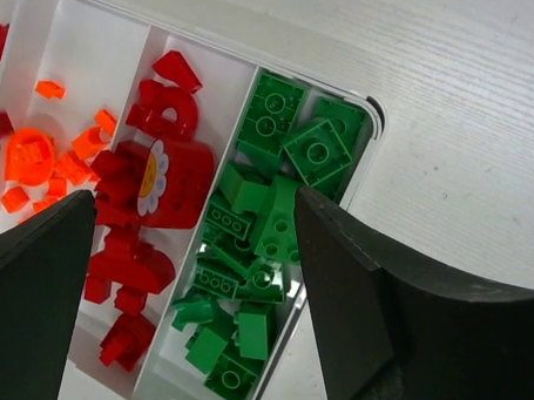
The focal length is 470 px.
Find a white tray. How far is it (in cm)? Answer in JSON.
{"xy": [86, 43], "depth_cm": 36.4}
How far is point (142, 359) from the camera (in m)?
0.356
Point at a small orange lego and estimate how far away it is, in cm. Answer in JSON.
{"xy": [47, 88], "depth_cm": 36.3}
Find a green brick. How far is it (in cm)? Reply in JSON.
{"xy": [243, 187], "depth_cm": 28.7}
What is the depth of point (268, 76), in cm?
29.9
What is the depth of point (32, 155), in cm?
36.7
